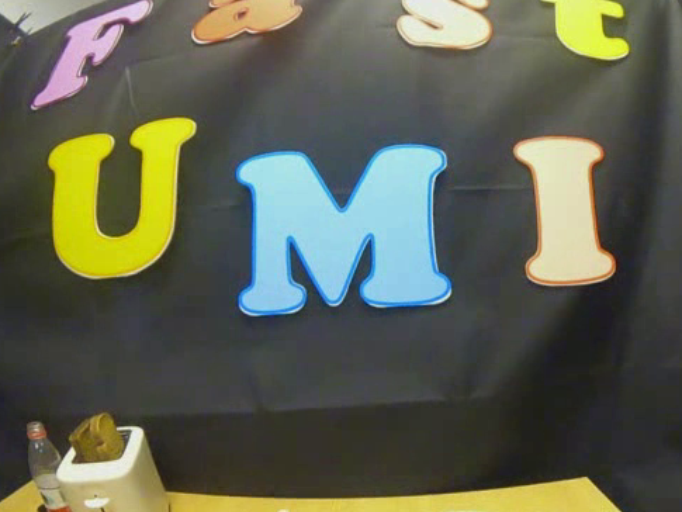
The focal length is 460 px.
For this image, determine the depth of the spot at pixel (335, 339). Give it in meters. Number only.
0.705
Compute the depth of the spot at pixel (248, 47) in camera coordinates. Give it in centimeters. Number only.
80.4
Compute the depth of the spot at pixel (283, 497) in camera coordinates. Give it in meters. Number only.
0.676
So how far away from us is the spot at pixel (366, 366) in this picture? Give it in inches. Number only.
27.3
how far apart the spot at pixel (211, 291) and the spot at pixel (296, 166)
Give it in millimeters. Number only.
267
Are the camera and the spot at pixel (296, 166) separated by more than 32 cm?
Yes.
